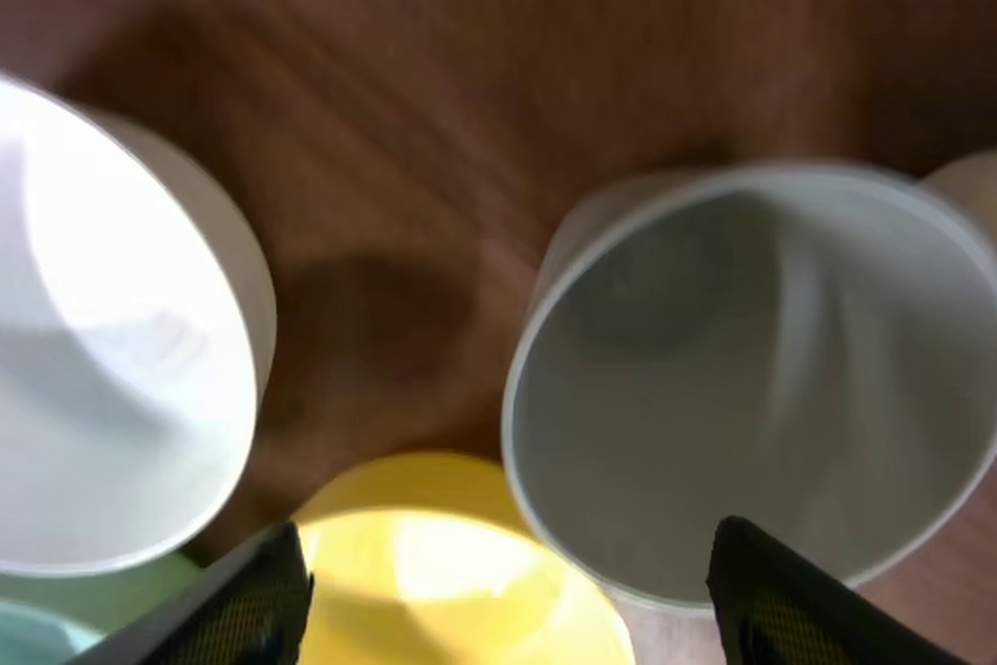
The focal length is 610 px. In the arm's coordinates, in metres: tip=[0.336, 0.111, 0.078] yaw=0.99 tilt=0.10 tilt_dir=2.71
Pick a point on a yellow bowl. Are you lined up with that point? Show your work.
Yellow bowl: pixel (445, 594)
Where the gripper would land: (511, 533)
Offset right in the image ≈ -0.025 m
Offset up in the image ≈ -0.095 m
Image right, in the arm's axes = (cos(yaw), sin(yaw)) = (cos(0.99), sin(0.99)) = (0.549, 0.836)
Image up, in the arm's axes = (-sin(yaw), cos(yaw)) = (-0.836, 0.549)
Move = offset right × image right + offset up × image up = -0.025 × (0.549, 0.836) + (-0.095) × (-0.836, 0.549) = (0.066, -0.073) m
Target = tip + move = (0.336, 0.111) + (0.066, -0.073) = (0.402, 0.038) m
Distance to move = √(0.066² + (-0.073)²) = 0.098 m
Lined up (within 0.02 m)? 0.098 ≥ 0.02, so no
